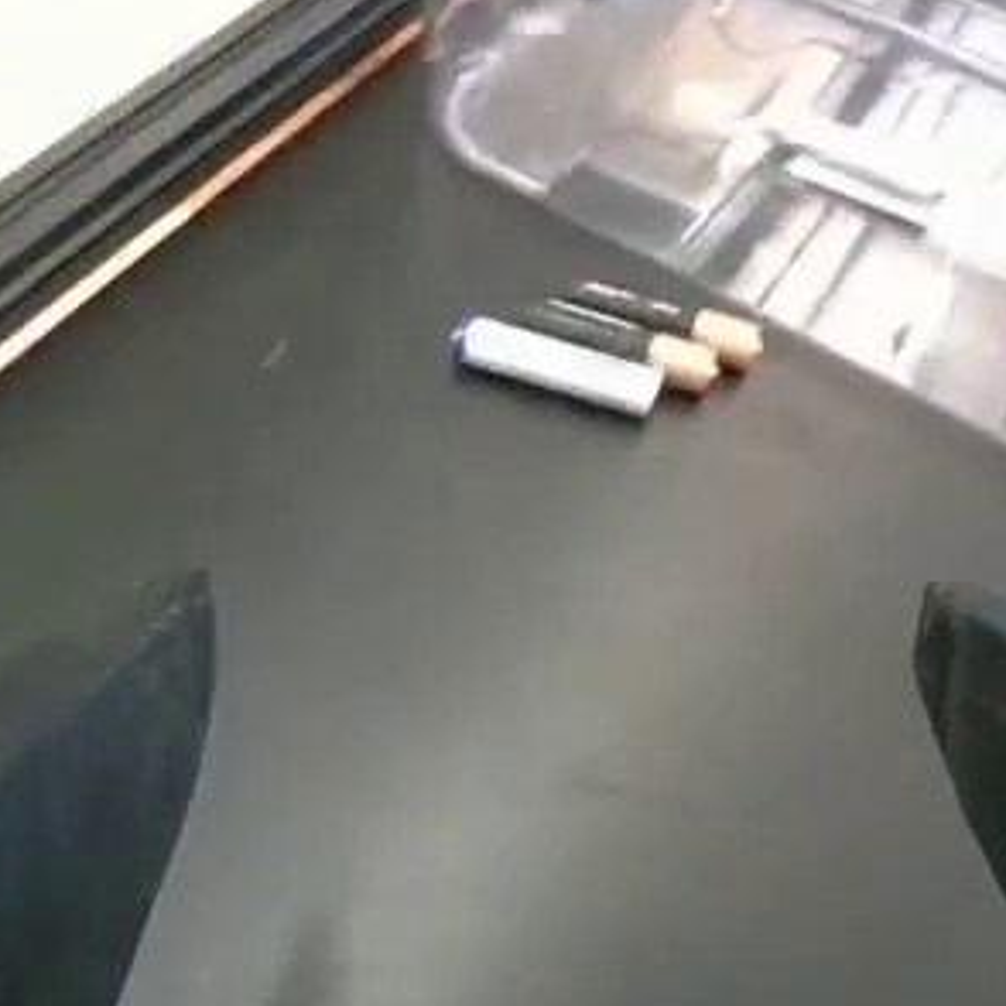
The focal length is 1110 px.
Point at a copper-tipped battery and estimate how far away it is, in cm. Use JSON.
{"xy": [686, 360], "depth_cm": 23.7}
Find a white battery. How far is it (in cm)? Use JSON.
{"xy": [504, 350], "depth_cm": 23.4}
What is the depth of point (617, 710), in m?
0.20
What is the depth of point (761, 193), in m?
0.28
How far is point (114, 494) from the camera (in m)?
0.22
